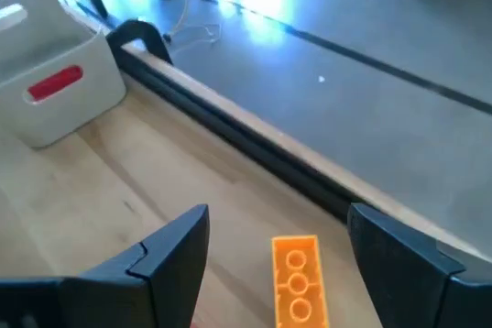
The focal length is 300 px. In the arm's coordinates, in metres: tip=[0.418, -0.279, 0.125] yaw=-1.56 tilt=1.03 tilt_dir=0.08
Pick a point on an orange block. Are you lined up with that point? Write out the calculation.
Orange block: pixel (296, 280)
Spot straight below the gripper: (288, 296)
Offset right in the image ≈ 0.006 m
Offset up in the image ≈ 0.010 m
Image right, in the arm's axes = (cos(yaw), sin(yaw)) = (cos(-1.56), sin(-1.56)) = (0.011, -1.000)
Image up, in the arm's axes = (-sin(yaw), cos(yaw)) = (1.000, 0.011)
Move = offset right × image right + offset up × image up = 0.006 × (0.011, -1.000) + 0.010 × (1.000, 0.011) = (0.010, -0.006) m
Target = tip + move = (0.418, -0.279) + (0.010, -0.006) = (0.428, -0.285) m
Length of the move = √(0.010² + (-0.006)²) = 0.012 m
Lined up (within 0.02 m)? 0.012 < 0.02, so yes
